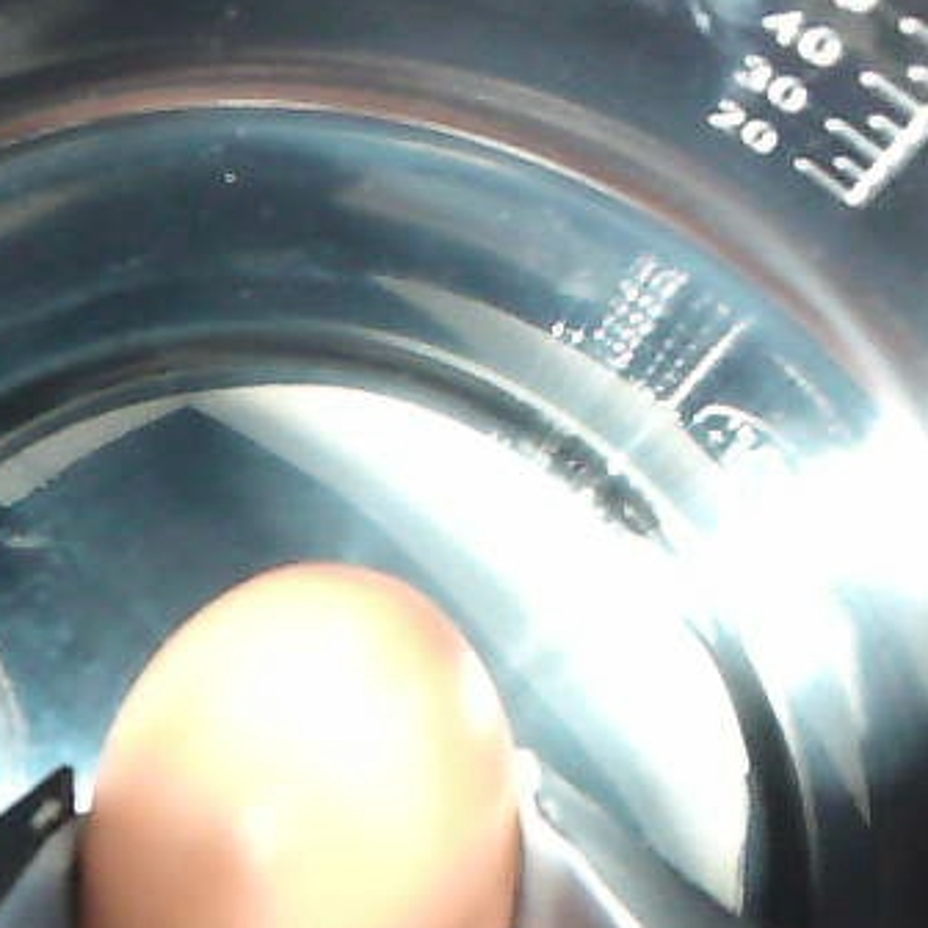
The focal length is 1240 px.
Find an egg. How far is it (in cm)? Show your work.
Pixel: (305, 852)
Edges: (81, 861), (517, 861)
Size in pixels = 517 - 81 = 436 px
True size ≈ 4.2 cm
Depth = focal length * true size / size in pixels = 1240 * 4.2 / 436 = 11.9 cm
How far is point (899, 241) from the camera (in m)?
0.130
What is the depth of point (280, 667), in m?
0.117
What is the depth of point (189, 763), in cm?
11.4
